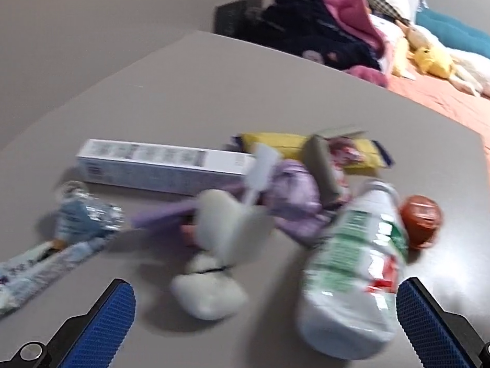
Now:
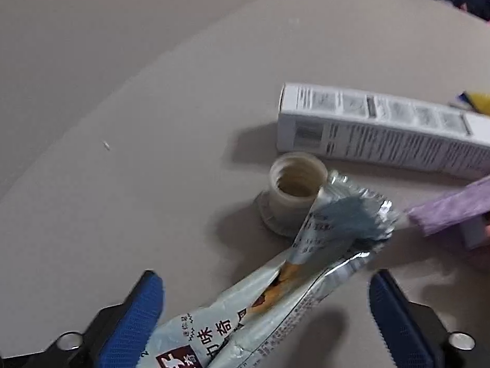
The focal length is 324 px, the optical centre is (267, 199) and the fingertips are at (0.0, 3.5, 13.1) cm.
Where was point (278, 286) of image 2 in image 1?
[49, 250]
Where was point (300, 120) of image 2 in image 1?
[87, 161]
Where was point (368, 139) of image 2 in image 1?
[127, 172]
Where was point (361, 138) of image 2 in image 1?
[123, 172]
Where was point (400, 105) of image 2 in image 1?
[156, 149]
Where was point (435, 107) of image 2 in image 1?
[186, 147]
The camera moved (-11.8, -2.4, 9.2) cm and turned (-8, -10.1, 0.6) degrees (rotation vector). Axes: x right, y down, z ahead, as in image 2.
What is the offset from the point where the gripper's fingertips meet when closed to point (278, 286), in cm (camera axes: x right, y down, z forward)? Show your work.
Same point in image 1: (49, 250)
Lens distortion: too large to triangulate
Estimated depth ≈ 11.7 cm
Right of the camera ≈ 0.4 cm
Down from the camera ≈ 3.3 cm
Offset = (right, down, depth) - fingertips = (0.4, 3.3, 11.7) - (0.0, 3.5, 13.1) = (0.4, -0.2, -1.4) cm
Between the fingers? yes
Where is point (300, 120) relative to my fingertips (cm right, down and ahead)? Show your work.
Same point in image 1: (87, 161)
Lens distortion: too large to triangulate
Estimated depth ≈ 15.2 cm
Right of the camera = (x - centre x) * depth / focal length = (300 - 267) * 15.2 / 324 = 1.5 cm
Down from the camera = (y - centre y) * depth / focal length = (120 - 199) * 15.2 / 324 = -3.7 cm
Offset = (right, down, depth) - fingertips = (1.5, -3.7, 15.2) - (0.0, 3.5, 13.1) = (1.5, -7.2, 2.1) cm
Between the fingers? no
